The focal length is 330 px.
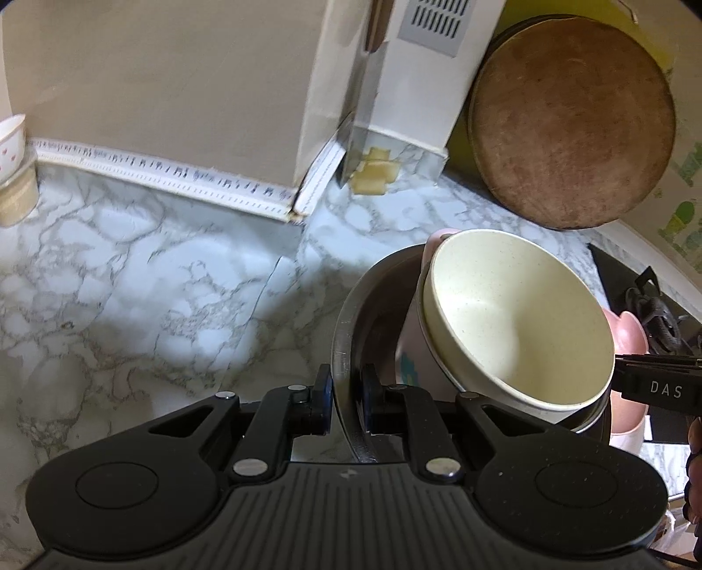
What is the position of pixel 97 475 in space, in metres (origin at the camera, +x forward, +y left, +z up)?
(0.046, 0.053, -0.038)

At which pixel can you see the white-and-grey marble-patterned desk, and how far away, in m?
[154,284], 0.269 m

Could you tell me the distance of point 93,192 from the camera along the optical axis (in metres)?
0.30

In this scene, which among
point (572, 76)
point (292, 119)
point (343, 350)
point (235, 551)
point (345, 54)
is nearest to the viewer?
point (235, 551)

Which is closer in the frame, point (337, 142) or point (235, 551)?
point (235, 551)

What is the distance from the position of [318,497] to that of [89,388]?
0.823ft

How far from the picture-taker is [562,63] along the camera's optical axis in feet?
0.92

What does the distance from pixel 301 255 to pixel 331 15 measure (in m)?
0.23

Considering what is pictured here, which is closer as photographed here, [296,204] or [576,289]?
[576,289]

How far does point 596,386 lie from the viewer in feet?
0.39

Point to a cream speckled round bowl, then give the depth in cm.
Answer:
[517,320], 17.7 cm

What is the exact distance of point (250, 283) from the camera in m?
0.29

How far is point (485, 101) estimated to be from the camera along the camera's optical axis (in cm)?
36.1

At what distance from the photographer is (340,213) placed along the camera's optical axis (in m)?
0.39

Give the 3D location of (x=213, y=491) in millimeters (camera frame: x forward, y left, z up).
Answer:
(50, 25, -37)

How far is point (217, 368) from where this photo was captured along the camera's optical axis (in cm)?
23.9

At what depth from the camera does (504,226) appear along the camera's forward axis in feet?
1.54

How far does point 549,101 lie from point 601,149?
124 mm

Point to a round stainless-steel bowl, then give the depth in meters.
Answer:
(351, 315), 0.150 meters

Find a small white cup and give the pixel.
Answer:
(11, 144)

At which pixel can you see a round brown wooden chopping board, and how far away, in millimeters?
(570,122), 345 millimeters

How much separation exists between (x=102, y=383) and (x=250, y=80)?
10.33 inches
